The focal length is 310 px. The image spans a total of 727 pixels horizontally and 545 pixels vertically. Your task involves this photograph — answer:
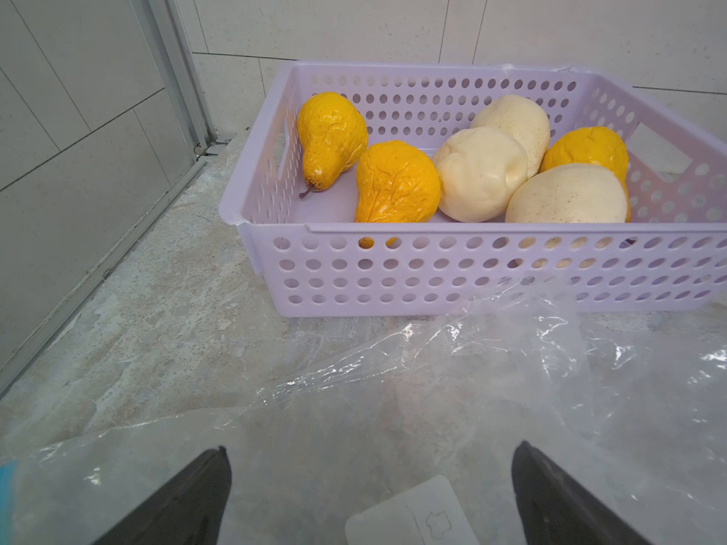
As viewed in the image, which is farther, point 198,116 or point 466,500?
point 198,116

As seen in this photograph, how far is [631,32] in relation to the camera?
0.32 metres

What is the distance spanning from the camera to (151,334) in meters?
0.20

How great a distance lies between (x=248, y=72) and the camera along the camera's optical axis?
0.41 meters

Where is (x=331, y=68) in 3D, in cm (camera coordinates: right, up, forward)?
(-3.3, 20.2, 33.2)

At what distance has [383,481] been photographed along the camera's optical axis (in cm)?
14.6

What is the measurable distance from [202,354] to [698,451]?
0.28 m

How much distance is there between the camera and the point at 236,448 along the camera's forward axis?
15.6 cm

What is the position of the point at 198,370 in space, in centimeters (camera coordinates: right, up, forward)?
(-9.8, -5.5, 18.4)

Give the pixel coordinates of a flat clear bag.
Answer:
[420, 401]

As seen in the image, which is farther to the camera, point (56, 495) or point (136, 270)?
point (136, 270)

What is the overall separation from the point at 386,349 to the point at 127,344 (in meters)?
0.16

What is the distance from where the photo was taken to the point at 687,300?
0.678 feet

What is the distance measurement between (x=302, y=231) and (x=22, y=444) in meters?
0.17

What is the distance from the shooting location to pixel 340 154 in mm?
303

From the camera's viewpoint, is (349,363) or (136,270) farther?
(136,270)

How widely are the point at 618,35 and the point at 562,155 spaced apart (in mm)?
180

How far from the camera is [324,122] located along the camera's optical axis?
0.30 m
